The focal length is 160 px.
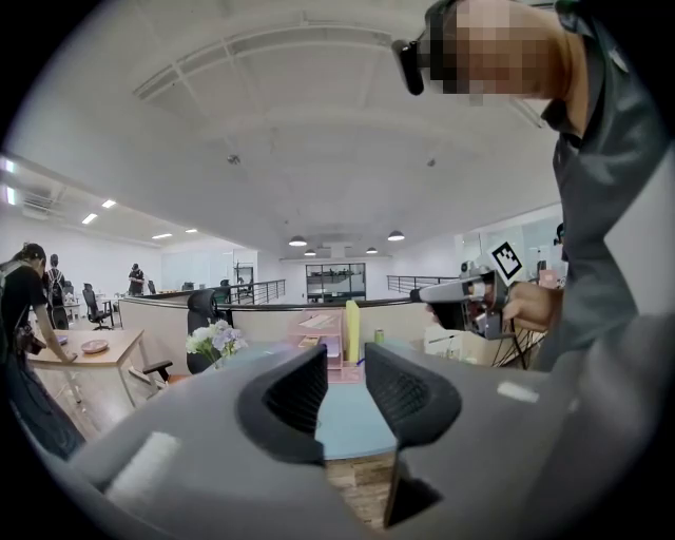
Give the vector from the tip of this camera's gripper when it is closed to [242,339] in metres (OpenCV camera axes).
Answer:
(-0.372, 0.215, 0.398)

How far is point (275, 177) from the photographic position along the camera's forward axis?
3.311 metres

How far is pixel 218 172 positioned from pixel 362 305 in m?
3.619

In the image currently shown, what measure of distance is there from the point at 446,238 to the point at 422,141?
3.281 m

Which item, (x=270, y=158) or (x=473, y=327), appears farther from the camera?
(x=270, y=158)

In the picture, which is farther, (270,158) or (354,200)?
(354,200)

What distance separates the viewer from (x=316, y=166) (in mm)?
3116

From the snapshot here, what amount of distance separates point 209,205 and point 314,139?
2.362 meters

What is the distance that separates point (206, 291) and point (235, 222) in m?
3.280

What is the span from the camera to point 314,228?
6288 mm

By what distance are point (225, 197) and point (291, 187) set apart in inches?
63.78

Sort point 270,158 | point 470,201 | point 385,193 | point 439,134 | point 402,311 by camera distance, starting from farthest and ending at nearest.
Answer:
1. point 385,193
2. point 470,201
3. point 270,158
4. point 439,134
5. point 402,311

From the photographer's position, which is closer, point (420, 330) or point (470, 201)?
point (420, 330)

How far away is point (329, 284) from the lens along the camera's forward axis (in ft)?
26.402

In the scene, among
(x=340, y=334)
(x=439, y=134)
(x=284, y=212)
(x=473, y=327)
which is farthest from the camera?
(x=284, y=212)

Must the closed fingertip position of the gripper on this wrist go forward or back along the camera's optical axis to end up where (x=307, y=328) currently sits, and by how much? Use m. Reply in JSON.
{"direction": "forward", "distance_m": 0.619}

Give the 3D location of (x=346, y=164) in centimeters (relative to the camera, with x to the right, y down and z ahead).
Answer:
(14.2, -223.9, 309.1)

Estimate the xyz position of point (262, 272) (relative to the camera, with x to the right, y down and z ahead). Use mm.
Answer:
(-3029, 213, 5826)

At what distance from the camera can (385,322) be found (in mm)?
1119

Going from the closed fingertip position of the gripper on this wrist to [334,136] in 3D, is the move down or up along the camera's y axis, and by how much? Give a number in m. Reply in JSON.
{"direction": "up", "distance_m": 2.391}

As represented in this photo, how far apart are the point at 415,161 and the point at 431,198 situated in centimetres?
176.6

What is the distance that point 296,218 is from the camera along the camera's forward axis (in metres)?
5.421

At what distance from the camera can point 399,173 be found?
3.343 m

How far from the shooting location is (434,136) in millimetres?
2185

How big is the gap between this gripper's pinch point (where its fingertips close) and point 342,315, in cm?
83.3

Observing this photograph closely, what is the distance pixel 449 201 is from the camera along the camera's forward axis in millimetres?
3742

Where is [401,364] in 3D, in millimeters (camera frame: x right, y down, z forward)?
(31, 49, 70)
